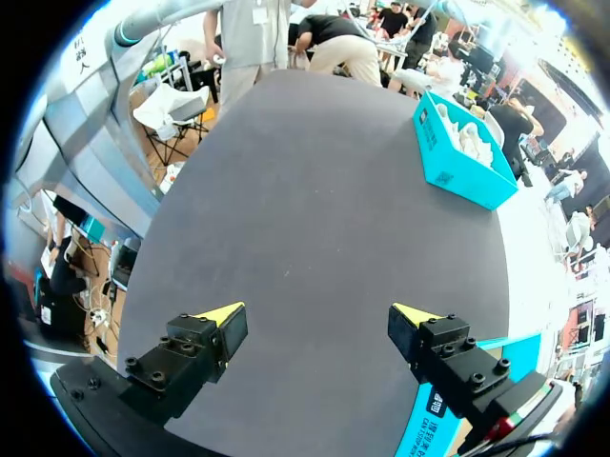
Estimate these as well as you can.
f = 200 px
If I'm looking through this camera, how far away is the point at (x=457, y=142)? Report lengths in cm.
Its depth is about 48.6 centimetres.
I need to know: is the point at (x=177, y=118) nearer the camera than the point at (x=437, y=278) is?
Nope.
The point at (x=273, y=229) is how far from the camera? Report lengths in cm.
Maybe 37.7 centimetres.
